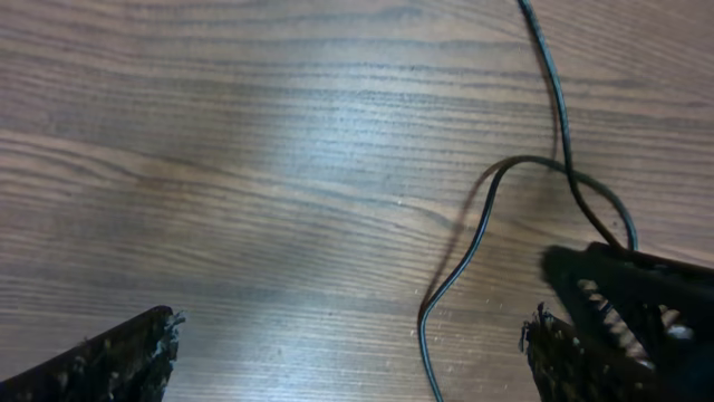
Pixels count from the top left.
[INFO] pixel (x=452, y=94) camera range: 9 inches
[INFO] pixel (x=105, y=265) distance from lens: 8 inches
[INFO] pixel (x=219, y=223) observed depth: 9 inches
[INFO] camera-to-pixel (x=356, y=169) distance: 9 inches
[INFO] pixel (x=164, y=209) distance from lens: 8 inches
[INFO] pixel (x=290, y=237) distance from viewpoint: 9 inches
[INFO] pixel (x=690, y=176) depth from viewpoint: 12 inches
